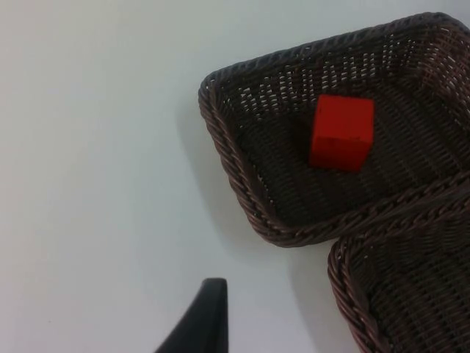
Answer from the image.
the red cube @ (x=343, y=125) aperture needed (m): 0.051
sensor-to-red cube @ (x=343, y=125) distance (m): 0.399
